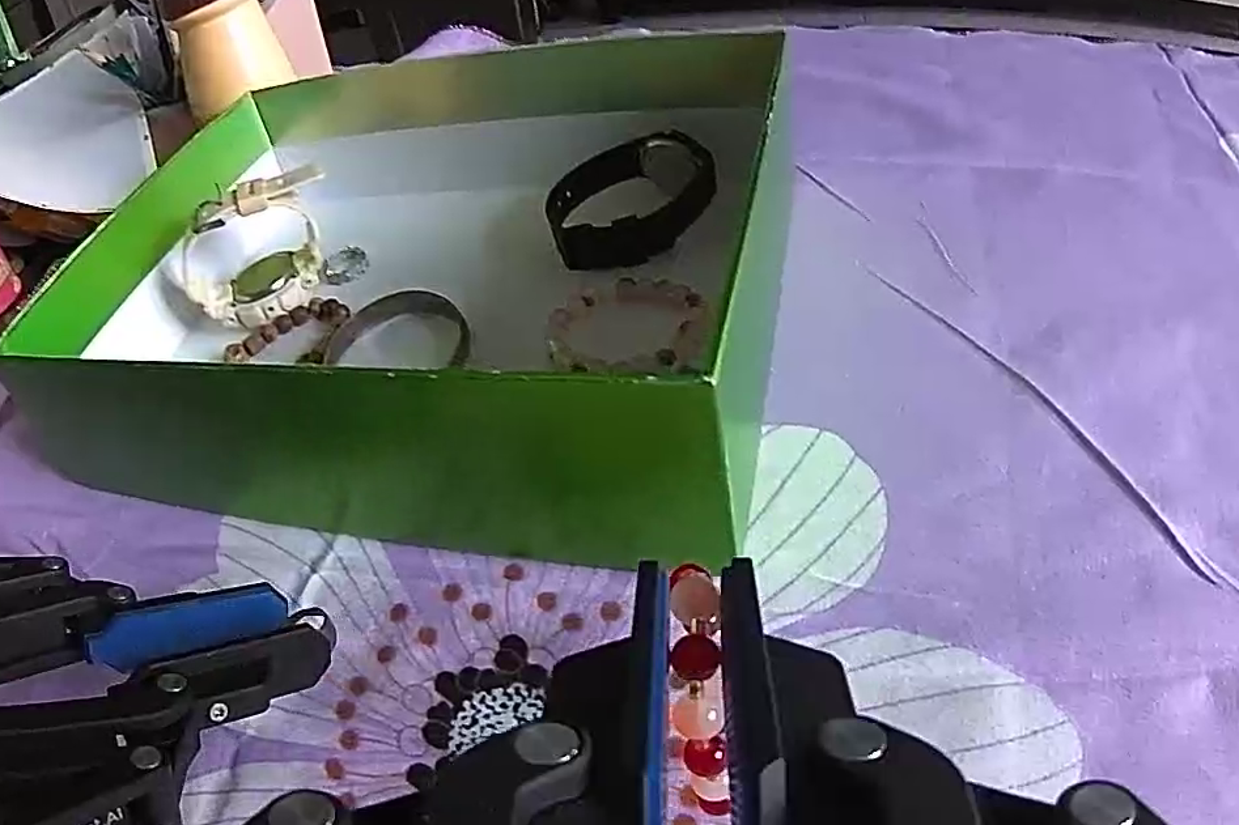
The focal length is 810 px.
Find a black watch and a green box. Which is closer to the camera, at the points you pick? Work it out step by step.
Black watch: at (678, 165), depth ≈ 34.1 cm
Green box: at (466, 459), depth ≈ 19.2 cm
Compare the depths: 19.2 < 34.1
Closer: green box
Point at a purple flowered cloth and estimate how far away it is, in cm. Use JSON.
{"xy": [1157, 471], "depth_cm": 22.0}
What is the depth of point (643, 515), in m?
0.20
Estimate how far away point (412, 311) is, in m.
0.31
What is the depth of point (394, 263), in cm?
34.3
